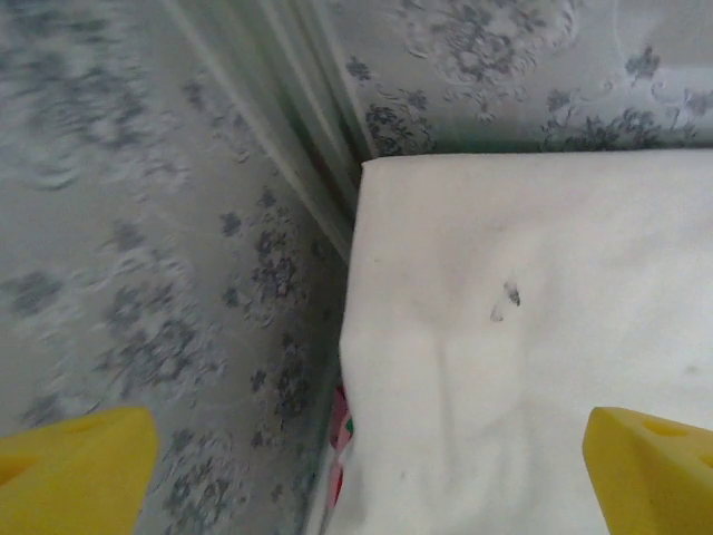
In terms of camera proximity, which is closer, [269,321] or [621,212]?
[621,212]

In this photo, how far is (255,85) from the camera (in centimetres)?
17.9

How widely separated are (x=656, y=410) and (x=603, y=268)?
0.058 meters

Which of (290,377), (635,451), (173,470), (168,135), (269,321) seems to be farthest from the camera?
(290,377)

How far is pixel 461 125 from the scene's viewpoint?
217 millimetres

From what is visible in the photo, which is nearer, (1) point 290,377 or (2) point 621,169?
(2) point 621,169

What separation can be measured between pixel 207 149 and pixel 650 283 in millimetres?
181

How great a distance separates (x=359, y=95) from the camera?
214 millimetres

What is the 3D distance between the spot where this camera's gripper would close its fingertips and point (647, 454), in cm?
5.1

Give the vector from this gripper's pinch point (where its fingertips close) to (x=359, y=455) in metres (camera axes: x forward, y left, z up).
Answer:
(0.086, 0.002, -0.042)

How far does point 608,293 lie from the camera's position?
175 mm

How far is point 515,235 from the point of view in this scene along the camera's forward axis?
0.613 feet

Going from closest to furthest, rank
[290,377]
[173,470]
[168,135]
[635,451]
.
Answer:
[635,451], [168,135], [173,470], [290,377]

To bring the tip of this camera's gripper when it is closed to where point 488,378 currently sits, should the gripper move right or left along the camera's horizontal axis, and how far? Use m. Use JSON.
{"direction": "right", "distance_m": 0.051}

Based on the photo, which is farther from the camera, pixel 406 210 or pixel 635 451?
pixel 406 210

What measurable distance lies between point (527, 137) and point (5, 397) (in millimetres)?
222

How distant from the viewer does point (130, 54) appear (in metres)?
0.127

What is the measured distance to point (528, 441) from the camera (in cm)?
17.5

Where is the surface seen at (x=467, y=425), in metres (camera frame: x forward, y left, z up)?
(0.180, -0.043, -0.065)

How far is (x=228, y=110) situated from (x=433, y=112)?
9.8 centimetres

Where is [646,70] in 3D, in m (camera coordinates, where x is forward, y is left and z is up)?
(0.166, -0.109, 0.076)

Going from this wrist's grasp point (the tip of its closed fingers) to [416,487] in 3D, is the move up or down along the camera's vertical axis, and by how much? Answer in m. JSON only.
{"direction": "down", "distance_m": 0.055}

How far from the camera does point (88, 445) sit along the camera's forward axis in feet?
0.242

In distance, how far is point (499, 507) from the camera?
174 millimetres

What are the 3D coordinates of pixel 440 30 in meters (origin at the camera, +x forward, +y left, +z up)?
(0.171, -0.031, 0.094)

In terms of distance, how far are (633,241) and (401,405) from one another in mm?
116

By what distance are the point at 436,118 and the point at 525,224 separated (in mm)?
72
